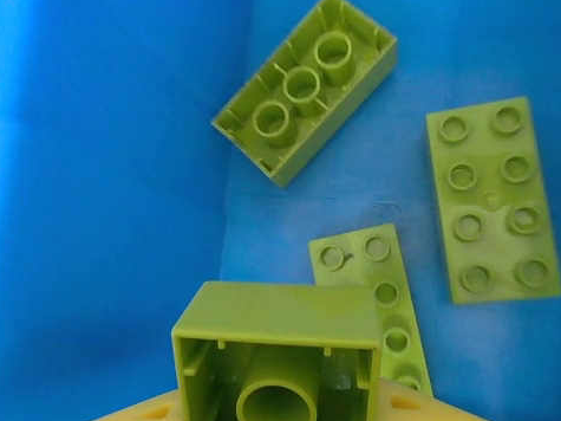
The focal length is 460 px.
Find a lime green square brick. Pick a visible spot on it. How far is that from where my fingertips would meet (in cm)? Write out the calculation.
Where the fingertips would meet: at (276, 409), depth ~ 9.3 cm
Lime green square brick: at (278, 361), depth ~ 7.3 cm
Forward = object depth - fingertip depth = 7.3 - 9.3 = -2.0 cm
Right of the fingertips ~ 0.0 cm
Down from the fingertips ~ -1.5 cm
Straight-line distance = sqrt(forward**2 + right**2 + down**2) = sqrt((-2.0)**2 + 0.0**2 + (-1.5)**2) = 2.5 cm
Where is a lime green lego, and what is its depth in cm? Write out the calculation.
Position in the image: (336, 57)
Opposite edges: (247, 156), (370, 18)
Apparent size = sqrt((370 - 247)**2 + (156 - 18)**2) = 185 px
Actual size ~ 6.3 cm
Distance = focal length * actual size / apparent size = 460 * 6.3 / 185 = 15.7 cm
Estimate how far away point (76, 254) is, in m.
0.109
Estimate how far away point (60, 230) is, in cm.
10.3
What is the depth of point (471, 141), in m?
0.148
